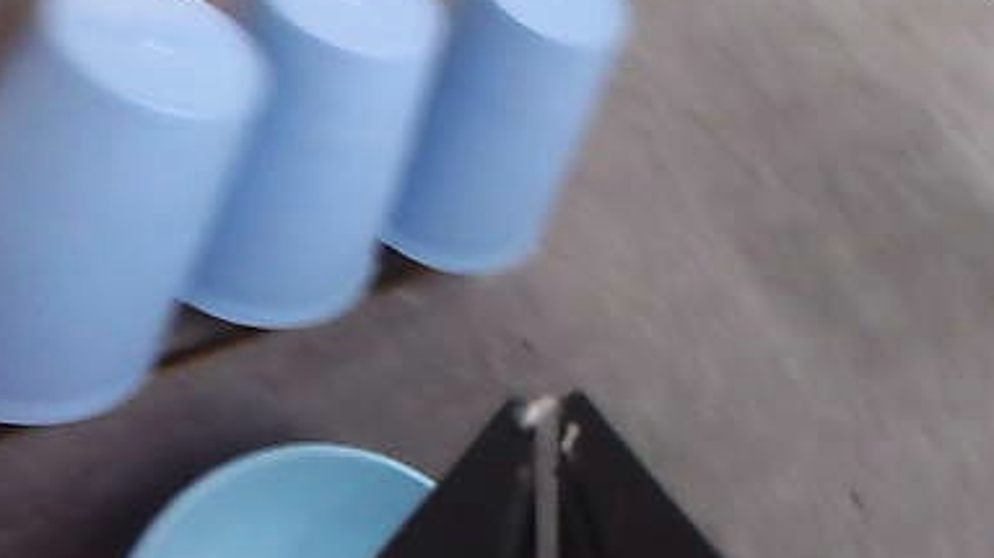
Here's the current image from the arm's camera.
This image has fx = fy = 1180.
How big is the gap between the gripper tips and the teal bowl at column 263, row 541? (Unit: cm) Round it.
27 cm.
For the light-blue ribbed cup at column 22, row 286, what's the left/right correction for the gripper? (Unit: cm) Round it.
Left 14 cm.
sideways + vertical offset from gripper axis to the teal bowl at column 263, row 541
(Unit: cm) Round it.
Left 9 cm, down 17 cm.
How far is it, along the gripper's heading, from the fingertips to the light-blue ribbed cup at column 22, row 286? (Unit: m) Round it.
0.17 m.
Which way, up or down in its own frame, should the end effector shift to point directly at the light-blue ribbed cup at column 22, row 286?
Down.
